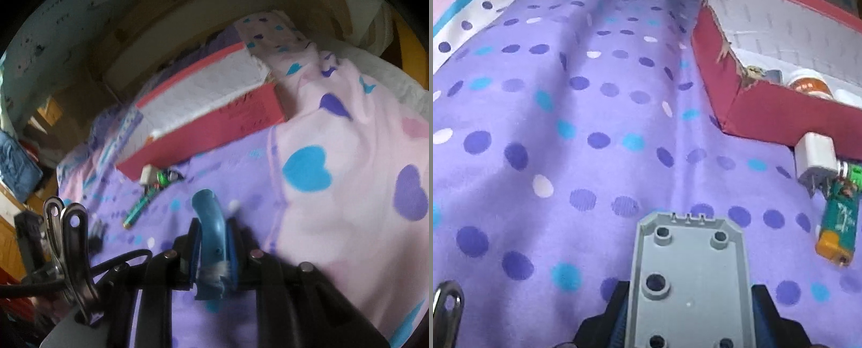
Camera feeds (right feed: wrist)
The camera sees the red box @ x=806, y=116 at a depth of 0.20 m.
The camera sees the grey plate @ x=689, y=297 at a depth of 0.11 m.
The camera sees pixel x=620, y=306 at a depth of 0.10 m.
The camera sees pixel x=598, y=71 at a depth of 0.21 m.
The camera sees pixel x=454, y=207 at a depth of 0.11 m.
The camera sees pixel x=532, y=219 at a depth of 0.13 m.
